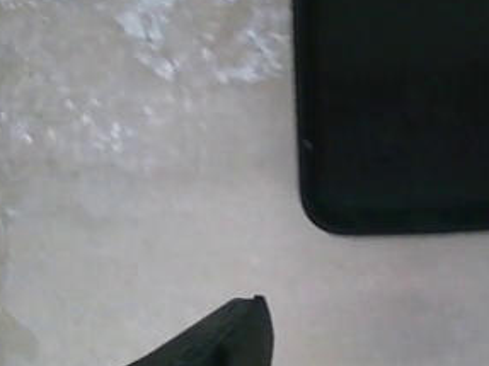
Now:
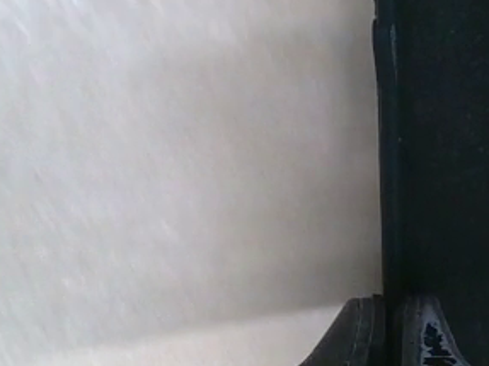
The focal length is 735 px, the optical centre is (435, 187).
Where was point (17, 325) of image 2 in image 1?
[159, 310]
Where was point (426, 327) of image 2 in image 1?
on the gripper
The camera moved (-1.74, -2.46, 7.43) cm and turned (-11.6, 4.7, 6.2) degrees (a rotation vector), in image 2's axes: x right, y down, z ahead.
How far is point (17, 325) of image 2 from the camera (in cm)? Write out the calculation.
Same point in image 1: (159, 310)
Lens distortion: small
Corrected for the turn = (159, 310) rotated by (11.6, -4.7, -6.2) degrees = (101, 195)
Disparity in y = 195 - 325 = -130 px
Pixels from centre = 195 - 187 = 8 px
Depth = (focal length * move down - pixels from centre * move ahead) / disparity = (735 * (-2.46) - 8 * 7.43) / (-130) = (-1808.1 - 59.44) / (-130) = -1867.54 / (-130) = 14.4 cm
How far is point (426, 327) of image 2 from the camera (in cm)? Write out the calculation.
Same point in image 1: it moves with the camera, so can't triangulate
Depth by eye ~ 12.0 cm
